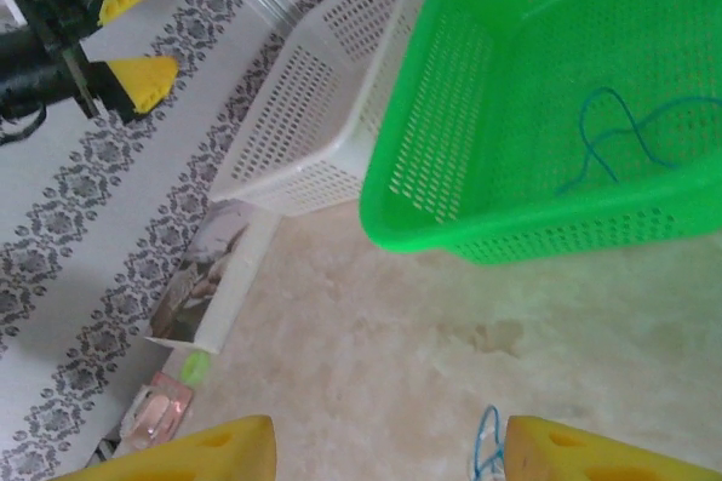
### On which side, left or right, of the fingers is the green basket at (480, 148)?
Right

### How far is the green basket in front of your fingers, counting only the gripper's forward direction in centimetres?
~36.6 centimeters

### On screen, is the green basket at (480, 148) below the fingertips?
No

